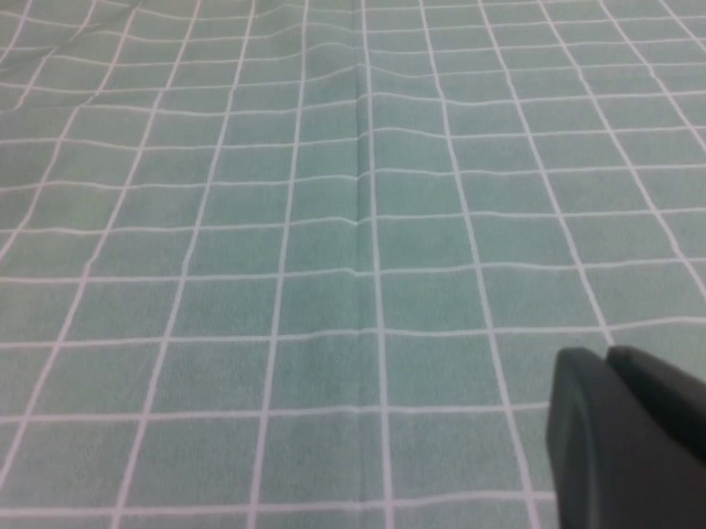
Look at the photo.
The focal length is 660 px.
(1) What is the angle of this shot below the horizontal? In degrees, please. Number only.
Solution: 42
